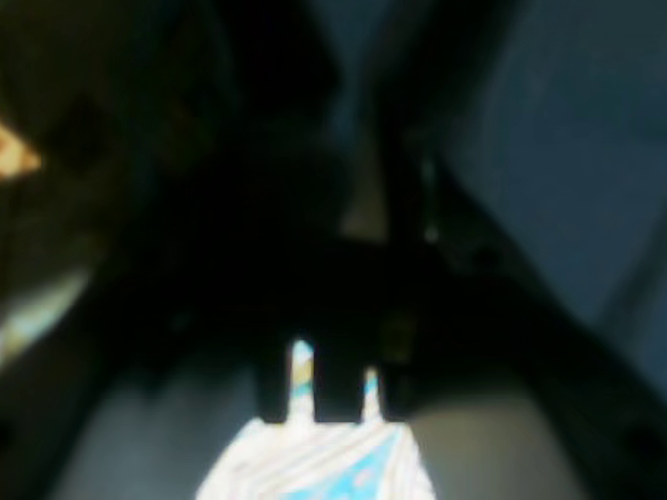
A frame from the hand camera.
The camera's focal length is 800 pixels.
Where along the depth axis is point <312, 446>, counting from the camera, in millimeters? It's about 151 millimeters away.
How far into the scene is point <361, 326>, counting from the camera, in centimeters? 10.2 centimeters.
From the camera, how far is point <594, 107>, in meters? Approximately 0.168 meters.
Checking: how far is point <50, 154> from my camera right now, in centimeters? Point <50, 154> sits about 8.9 centimeters away.
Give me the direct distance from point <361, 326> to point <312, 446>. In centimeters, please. Close to 5.6 centimeters.
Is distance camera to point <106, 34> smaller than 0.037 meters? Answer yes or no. No
